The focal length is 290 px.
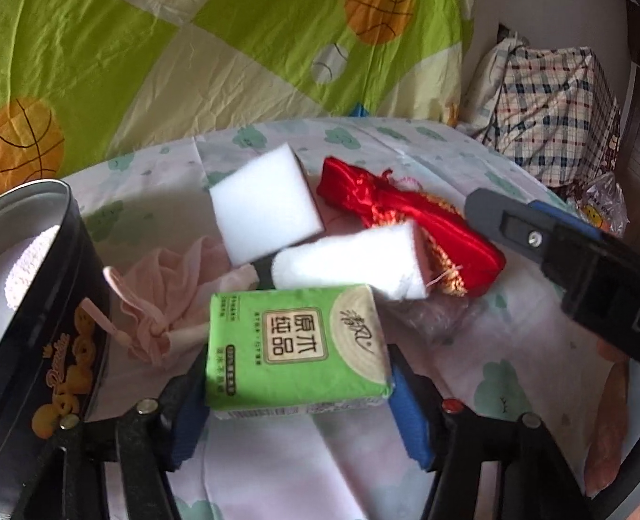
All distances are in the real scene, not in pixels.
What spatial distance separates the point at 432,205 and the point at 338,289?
0.060 m

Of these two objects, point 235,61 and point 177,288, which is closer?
point 177,288

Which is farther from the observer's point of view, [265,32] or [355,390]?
[265,32]

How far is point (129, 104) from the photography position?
0.272 m

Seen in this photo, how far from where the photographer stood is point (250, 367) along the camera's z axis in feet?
0.300

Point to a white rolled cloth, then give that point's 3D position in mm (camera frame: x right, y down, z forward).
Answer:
[351, 264], at (14, 2, 126)

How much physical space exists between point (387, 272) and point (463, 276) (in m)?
0.036

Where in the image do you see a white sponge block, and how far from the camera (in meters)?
(266, 203), 0.153 meters

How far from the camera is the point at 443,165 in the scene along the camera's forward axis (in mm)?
341

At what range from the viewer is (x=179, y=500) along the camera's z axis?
0.080 m

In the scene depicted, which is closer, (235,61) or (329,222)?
(329,222)

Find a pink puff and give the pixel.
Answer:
[33,260]

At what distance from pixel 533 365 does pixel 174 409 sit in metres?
0.198

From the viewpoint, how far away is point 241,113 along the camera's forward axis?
37.2 cm

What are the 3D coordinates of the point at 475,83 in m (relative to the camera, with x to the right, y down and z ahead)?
(0.352, -0.397, 0.489)

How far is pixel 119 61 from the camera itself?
21.6 cm

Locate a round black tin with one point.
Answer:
(40, 331)

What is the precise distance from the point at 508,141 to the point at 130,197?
731 mm

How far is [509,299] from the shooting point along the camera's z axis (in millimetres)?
181

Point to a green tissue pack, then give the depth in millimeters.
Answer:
(295, 347), 98 millimeters

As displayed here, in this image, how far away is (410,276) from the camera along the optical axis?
0.377 ft

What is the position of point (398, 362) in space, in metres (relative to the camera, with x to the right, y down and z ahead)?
(0.029, 0.037, 0.098)

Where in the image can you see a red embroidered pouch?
(406, 213)
